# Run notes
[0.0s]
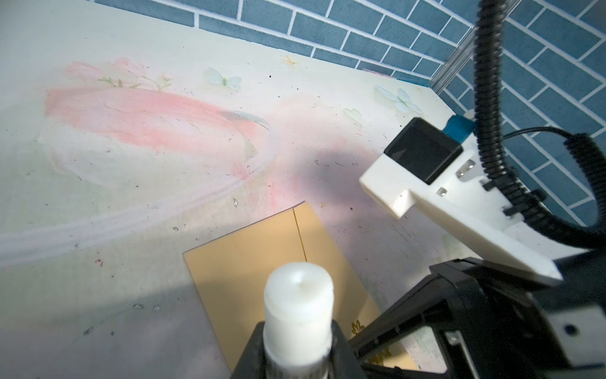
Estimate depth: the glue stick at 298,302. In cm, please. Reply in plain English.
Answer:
6.3 cm.
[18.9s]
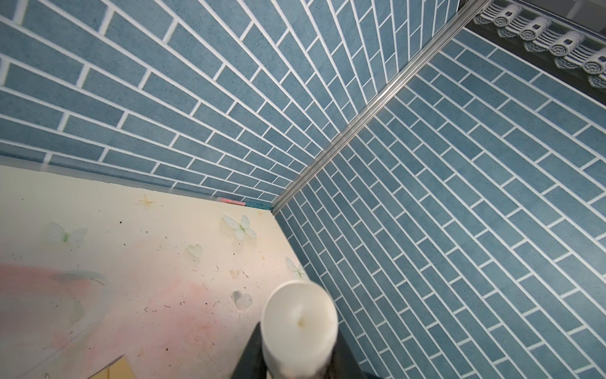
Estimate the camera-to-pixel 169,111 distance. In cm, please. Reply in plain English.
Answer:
Depth: 40.4 cm.
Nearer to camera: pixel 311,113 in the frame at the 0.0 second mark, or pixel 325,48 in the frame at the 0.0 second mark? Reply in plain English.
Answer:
Looks like pixel 311,113 in the frame at the 0.0 second mark.
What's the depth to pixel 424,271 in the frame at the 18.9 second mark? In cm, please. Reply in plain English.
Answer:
About 62.3 cm from the camera.
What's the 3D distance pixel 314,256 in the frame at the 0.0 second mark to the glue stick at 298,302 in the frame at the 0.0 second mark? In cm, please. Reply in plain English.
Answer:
About 11.5 cm.
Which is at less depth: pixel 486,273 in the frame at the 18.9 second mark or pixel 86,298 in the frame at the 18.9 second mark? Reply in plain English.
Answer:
Pixel 86,298 in the frame at the 18.9 second mark is in front.
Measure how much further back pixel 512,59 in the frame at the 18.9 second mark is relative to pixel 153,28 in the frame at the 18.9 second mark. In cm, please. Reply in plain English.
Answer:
Roughly 26.2 cm.
